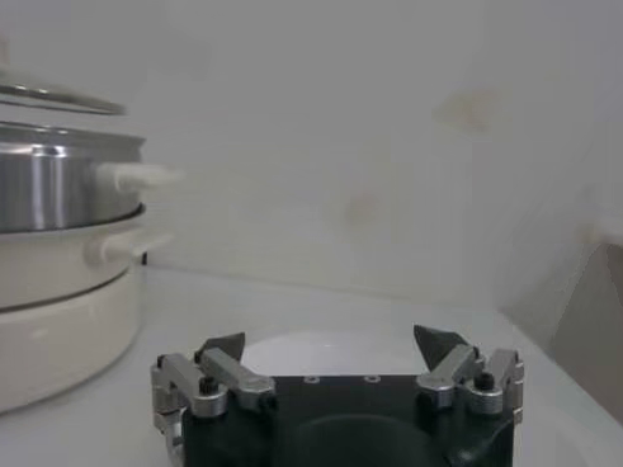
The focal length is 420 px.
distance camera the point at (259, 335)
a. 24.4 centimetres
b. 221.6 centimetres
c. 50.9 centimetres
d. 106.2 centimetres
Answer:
c
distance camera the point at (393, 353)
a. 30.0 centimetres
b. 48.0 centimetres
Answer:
b
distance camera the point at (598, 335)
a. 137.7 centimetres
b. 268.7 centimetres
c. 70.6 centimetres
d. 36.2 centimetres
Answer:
c
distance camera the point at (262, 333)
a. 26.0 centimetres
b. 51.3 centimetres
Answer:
b
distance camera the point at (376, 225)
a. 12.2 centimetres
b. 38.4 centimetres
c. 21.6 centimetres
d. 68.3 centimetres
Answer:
d
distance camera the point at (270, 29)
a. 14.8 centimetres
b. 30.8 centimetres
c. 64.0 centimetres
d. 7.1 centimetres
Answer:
c
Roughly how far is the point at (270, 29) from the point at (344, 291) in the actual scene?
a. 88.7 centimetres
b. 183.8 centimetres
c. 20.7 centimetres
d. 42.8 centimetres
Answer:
d
